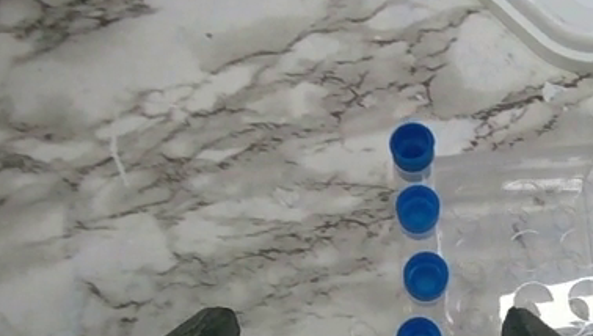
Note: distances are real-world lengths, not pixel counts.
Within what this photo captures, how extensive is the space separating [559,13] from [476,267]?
112 mm

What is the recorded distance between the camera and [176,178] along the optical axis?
310 mm

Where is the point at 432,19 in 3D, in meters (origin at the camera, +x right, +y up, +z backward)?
(0.062, 0.067, -0.310)

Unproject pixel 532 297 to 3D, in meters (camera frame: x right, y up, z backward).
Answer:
(0.093, -0.051, -0.256)

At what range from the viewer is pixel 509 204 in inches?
10.69

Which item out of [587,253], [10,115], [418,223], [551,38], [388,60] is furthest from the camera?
[10,115]

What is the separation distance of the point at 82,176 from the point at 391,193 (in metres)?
0.14

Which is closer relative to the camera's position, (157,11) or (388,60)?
(388,60)

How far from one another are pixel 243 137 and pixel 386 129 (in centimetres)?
6.3

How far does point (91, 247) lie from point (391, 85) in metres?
0.15

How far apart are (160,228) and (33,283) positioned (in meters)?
0.06

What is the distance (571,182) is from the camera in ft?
0.88

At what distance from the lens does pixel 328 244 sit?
284 mm

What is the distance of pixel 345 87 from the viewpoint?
30.7cm

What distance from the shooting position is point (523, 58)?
11.55 inches

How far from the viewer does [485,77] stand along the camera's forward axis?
0.29 meters

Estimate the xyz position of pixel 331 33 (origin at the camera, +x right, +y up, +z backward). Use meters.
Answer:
(0.017, 0.060, -0.318)

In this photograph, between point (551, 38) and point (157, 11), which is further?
point (157, 11)

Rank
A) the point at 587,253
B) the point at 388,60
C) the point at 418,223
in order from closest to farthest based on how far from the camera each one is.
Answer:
the point at 418,223
the point at 587,253
the point at 388,60

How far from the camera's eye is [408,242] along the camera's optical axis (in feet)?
0.91

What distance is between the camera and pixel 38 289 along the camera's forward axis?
307mm

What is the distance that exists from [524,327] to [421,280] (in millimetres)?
64

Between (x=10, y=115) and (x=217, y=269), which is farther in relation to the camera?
(x=10, y=115)
